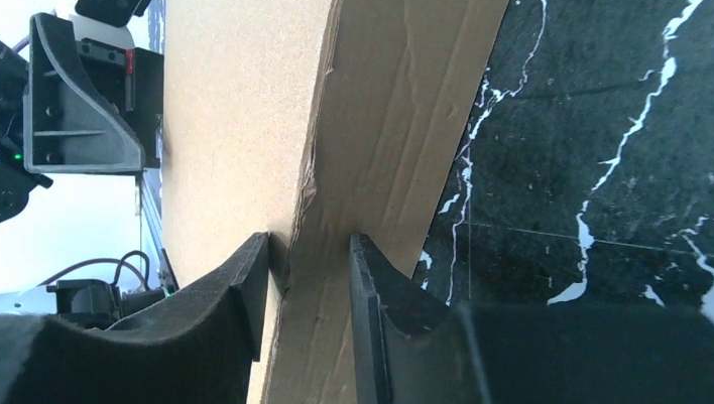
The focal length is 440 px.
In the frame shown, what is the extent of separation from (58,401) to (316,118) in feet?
0.317

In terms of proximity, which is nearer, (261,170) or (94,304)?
(261,170)

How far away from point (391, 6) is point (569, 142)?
0.200ft

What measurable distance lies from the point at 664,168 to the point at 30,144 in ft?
1.043

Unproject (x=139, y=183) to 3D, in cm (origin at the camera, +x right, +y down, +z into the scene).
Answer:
(-40.5, -3.4, 78.8)

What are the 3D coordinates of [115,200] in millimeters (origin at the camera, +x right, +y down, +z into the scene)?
(-446, -2, 780)

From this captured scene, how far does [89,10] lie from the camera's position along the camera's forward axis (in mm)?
310

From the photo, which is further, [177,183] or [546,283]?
[177,183]

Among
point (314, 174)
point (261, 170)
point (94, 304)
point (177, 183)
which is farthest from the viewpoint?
point (94, 304)

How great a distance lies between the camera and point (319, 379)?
164 millimetres

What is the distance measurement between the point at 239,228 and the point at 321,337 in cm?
5.4

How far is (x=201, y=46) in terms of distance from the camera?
0.699 feet

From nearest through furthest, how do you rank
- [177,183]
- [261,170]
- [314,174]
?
[314,174] → [261,170] → [177,183]

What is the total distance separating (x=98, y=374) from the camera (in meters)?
0.039

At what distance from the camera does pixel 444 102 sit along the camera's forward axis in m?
0.141

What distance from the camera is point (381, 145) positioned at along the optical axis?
13.5 cm

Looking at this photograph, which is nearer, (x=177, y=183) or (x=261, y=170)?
(x=261, y=170)

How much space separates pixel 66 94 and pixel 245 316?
0.257 metres

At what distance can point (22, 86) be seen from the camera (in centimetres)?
31.4

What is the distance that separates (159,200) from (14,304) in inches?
9.37

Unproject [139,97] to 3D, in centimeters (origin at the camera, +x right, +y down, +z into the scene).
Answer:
(-17.1, -8.3, 33.2)

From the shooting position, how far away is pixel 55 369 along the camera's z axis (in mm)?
32

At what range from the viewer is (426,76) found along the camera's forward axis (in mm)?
132
